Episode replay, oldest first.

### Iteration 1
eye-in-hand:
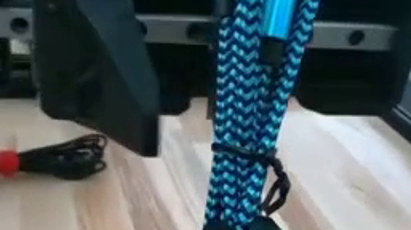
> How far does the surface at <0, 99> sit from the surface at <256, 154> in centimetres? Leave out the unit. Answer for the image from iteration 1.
56.2
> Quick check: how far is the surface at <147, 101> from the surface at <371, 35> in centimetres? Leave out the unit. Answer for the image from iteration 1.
10.7

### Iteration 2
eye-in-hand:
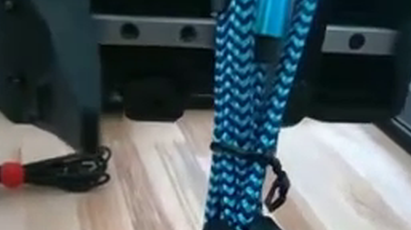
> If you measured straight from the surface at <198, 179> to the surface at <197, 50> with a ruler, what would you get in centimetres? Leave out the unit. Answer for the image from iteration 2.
34.8
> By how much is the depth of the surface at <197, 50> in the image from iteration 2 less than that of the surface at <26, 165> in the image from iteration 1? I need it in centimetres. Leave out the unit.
26.9
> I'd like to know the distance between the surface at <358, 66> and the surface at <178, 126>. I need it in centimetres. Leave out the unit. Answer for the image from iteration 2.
43.6
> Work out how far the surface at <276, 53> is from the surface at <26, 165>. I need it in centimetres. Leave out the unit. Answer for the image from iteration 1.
40.4
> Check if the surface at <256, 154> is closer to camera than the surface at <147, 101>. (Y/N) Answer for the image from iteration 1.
Y
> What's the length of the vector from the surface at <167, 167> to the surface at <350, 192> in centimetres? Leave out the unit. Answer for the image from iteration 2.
19.6
